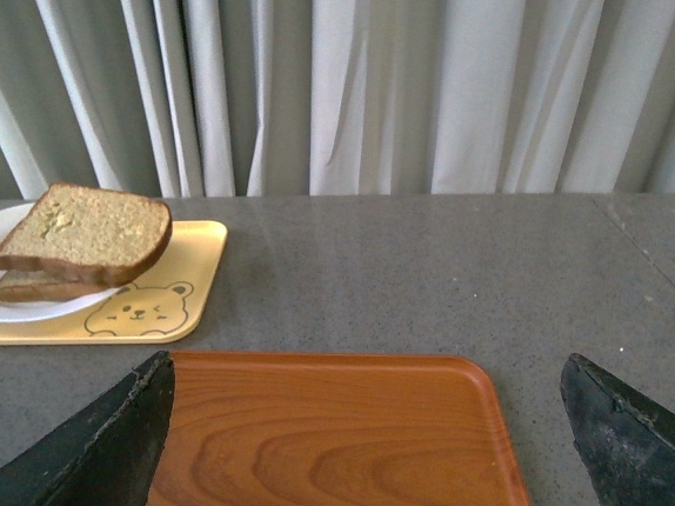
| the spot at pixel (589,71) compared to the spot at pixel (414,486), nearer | The spot at pixel (414,486). |
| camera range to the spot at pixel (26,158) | 26.9 inches. |
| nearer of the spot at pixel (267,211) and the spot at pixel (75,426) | The spot at pixel (75,426). |
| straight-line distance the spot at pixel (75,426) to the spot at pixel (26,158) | 30.0 inches. |
